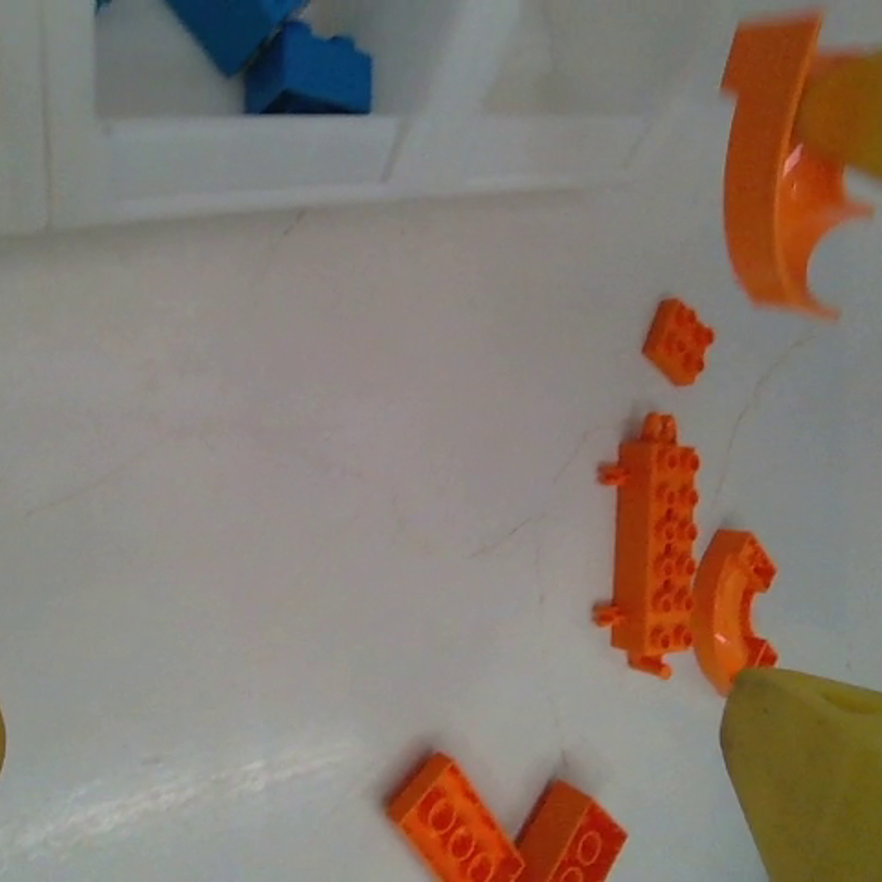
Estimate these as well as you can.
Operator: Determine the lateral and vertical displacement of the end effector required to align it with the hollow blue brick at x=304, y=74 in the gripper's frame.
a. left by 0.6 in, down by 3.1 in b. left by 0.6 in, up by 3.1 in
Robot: b.
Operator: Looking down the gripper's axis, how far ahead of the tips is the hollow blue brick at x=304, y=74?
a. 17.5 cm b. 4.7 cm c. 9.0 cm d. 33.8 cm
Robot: a.
